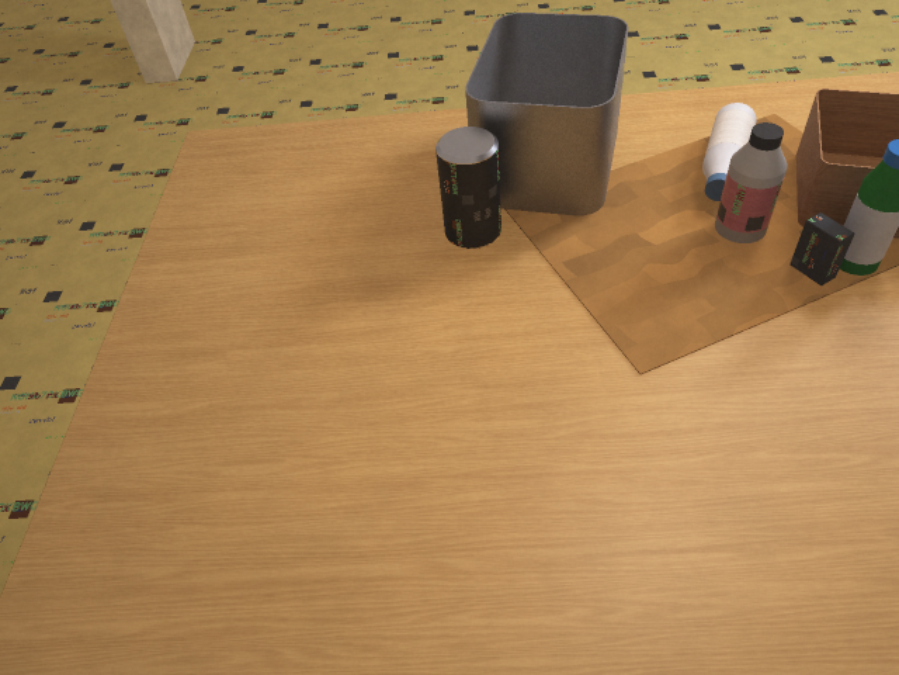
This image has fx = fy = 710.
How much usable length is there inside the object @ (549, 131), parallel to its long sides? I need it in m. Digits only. 0.204
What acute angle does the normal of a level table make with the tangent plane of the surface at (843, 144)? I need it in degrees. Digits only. 0
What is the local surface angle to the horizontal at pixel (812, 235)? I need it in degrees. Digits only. 89
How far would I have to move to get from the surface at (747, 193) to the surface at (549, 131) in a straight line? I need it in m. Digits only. 0.214
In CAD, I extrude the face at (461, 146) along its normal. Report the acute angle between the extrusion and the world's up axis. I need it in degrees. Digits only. 0
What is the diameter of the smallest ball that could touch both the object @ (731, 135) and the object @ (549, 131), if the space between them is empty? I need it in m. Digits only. 0.106
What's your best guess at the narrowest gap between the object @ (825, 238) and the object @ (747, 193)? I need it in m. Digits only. 0.046
